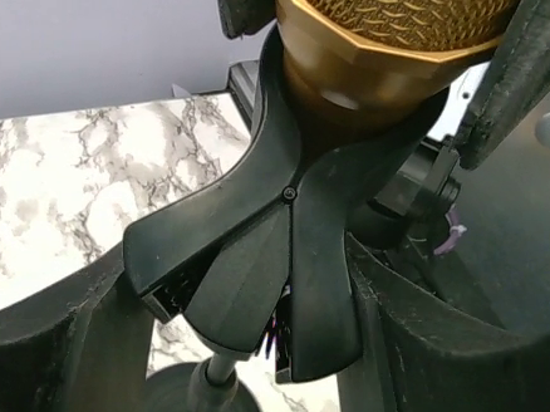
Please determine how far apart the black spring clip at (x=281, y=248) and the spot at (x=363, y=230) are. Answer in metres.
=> 0.388m
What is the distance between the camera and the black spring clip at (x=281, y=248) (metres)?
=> 0.102m
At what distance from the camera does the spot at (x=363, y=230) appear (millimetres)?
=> 481mm
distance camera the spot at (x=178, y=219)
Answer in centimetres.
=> 10.2cm
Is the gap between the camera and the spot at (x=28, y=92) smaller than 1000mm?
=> yes
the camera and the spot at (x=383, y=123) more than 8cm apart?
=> yes
